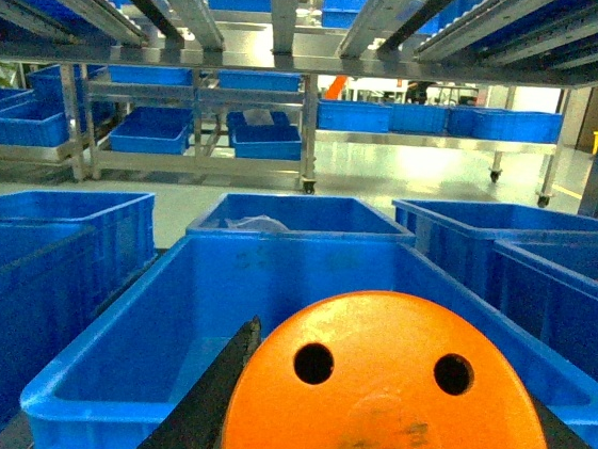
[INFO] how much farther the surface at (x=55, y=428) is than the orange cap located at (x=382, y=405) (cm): 14.8
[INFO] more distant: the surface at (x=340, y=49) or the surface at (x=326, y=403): surface at (x=340, y=49)
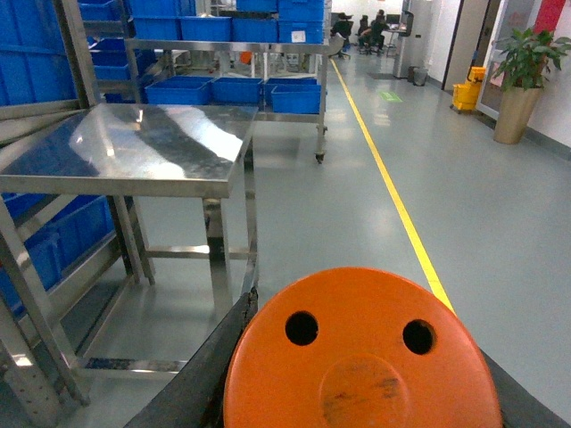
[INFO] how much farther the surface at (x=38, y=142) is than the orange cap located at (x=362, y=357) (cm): 81.9
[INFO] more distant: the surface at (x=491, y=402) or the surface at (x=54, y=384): surface at (x=54, y=384)
